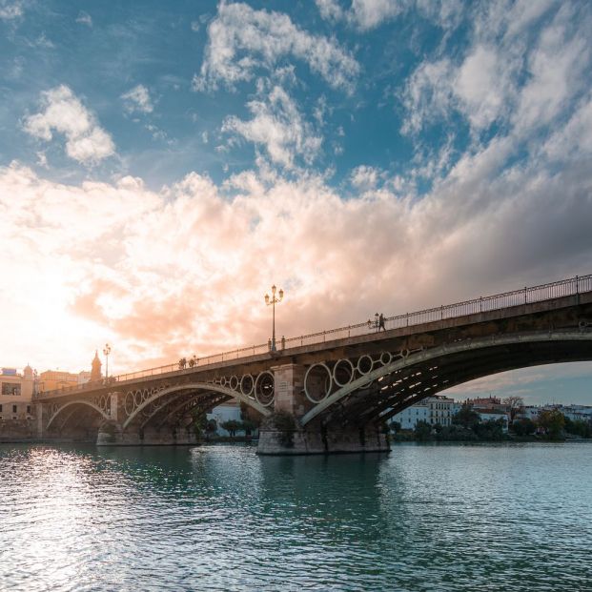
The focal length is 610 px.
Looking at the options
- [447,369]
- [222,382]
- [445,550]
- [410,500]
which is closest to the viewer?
[445,550]

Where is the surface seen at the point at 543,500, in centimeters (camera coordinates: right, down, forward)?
(1035, 856, 2561)

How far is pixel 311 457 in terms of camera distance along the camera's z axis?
5000 cm

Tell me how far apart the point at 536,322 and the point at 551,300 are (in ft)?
7.27

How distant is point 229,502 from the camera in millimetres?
24562

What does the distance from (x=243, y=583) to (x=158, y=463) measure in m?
38.1

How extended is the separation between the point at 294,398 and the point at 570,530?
109 feet

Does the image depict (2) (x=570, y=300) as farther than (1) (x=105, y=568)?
Yes

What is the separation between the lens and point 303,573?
44.0ft

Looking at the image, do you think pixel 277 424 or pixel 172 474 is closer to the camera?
pixel 172 474

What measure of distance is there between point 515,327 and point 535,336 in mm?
2840

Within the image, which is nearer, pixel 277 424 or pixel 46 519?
pixel 46 519

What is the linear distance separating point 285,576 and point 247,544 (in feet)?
10.9

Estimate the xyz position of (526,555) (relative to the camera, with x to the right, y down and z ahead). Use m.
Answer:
(5.73, 6.44, 15.23)

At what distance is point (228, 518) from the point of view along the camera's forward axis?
812 inches

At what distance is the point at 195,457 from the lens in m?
58.8

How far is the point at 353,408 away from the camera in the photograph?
50.8m

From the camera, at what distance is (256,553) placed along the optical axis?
15.3 m

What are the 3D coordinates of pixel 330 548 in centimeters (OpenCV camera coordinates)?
(88, 649, 1575)

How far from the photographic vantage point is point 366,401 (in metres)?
50.3

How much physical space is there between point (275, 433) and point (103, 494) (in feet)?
77.8

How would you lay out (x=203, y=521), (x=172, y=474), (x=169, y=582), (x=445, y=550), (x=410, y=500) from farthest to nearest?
(x=172, y=474) → (x=410, y=500) → (x=203, y=521) → (x=445, y=550) → (x=169, y=582)

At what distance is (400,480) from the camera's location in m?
33.3
